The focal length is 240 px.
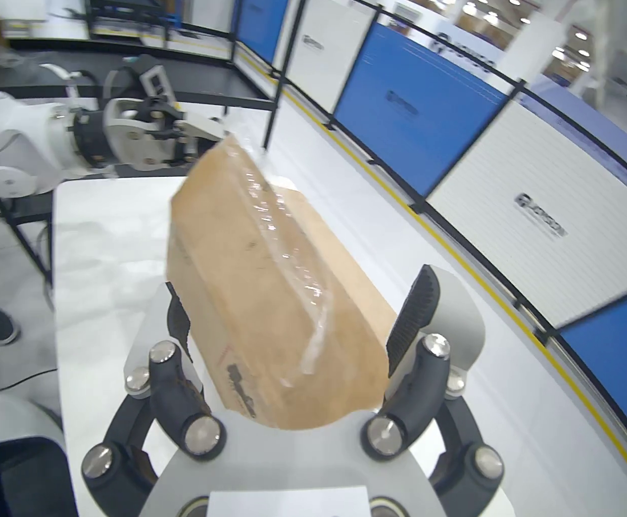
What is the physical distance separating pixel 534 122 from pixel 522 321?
4.628ft

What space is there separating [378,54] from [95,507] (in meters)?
2.986

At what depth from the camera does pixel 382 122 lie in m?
2.333

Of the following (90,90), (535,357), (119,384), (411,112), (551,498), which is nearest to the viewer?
(119,384)

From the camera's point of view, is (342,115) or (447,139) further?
(342,115)

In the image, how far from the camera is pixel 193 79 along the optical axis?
0.681 meters

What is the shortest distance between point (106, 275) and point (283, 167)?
62.63 inches

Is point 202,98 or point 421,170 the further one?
point 421,170

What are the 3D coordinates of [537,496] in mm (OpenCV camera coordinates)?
(1059, 1119, 1035)

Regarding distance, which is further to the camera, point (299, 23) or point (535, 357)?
point (535, 357)

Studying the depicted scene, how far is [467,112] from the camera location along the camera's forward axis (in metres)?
1.834

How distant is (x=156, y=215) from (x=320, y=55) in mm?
2974

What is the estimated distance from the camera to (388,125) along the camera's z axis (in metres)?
2.297

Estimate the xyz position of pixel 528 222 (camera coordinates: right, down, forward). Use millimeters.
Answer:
(1566, -256, 1755)

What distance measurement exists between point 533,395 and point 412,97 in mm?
2347

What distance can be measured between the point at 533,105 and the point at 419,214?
106.3cm

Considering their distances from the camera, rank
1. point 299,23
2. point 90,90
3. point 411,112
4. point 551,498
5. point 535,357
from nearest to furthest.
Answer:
1. point 90,90
2. point 299,23
3. point 551,498
4. point 535,357
5. point 411,112

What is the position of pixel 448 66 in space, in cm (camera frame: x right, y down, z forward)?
(104.5, -147.6, 181.8)

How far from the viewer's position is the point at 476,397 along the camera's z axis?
1.240 meters

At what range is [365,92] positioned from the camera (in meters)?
2.355

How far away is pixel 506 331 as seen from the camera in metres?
1.652

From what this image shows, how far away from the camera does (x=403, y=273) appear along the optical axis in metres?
1.580

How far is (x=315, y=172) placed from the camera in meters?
1.942
